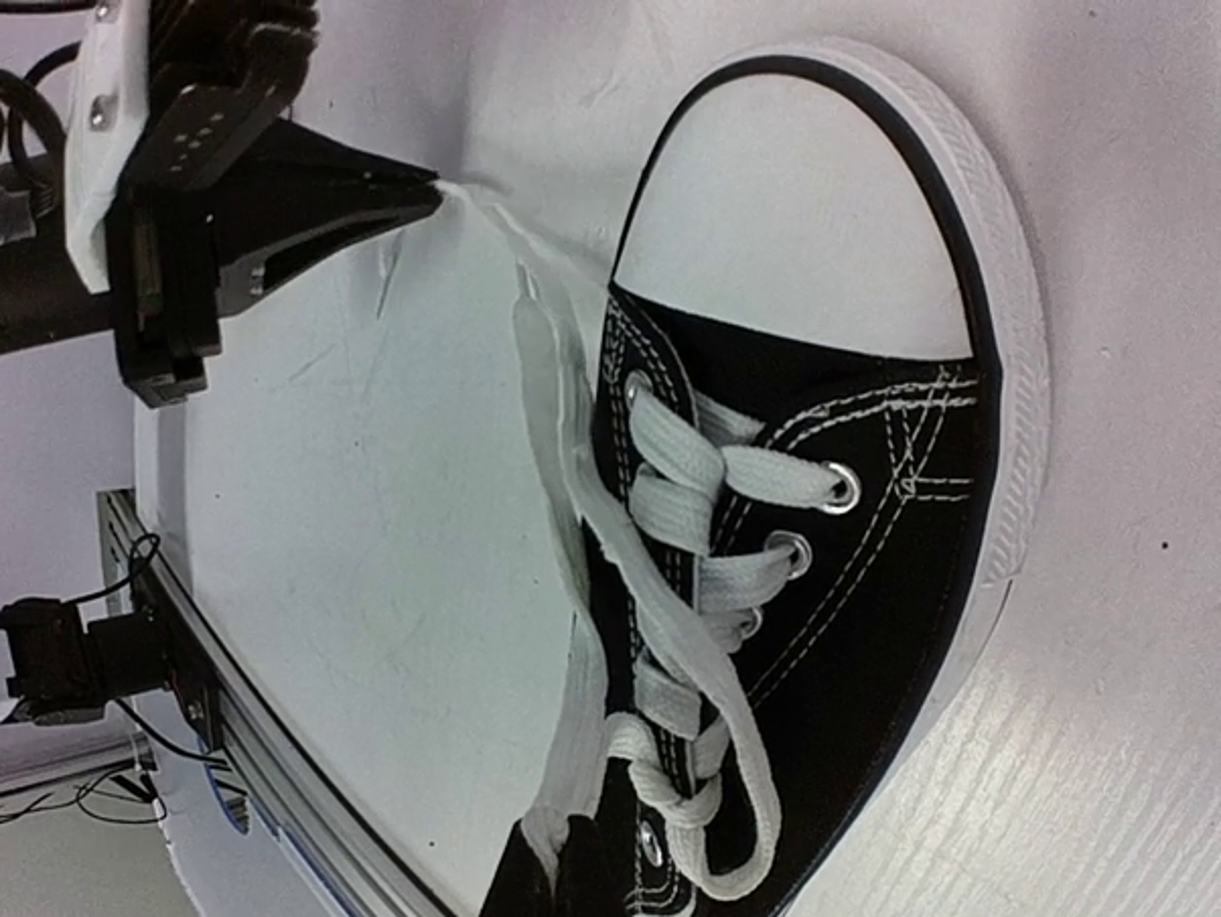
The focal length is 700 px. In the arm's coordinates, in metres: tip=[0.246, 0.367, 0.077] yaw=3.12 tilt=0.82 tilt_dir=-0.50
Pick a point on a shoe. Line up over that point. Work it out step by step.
Shoe: pixel (800, 467)
Where the gripper would land: (669, 775)
Gap right in the image ≈ 0.014 m
Gap up in the image ≈ 0.052 m
Image right, in the arm's axes = (cos(yaw), sin(yaw)) = (cos(3.12), sin(3.12)) = (-1.000, 0.022)
Image up, in the arm's axes = (-sin(yaw), cos(yaw)) = (-0.022, -1.000)
Move = gap right · image right + gap up · image up = 0.014 · (-1.000, 0.022) + 0.052 · (-0.022, -1.000) = (-0.015, -0.052) m
Goal = tip + move = (0.246, 0.367) + (-0.015, -0.052) = (0.231, 0.315) m
Length of the move = √((-0.015)² + (-0.052)²) = 0.054 m
Lined up to begin with (within 0.02 m)? 0.054 ≥ 0.02, so no
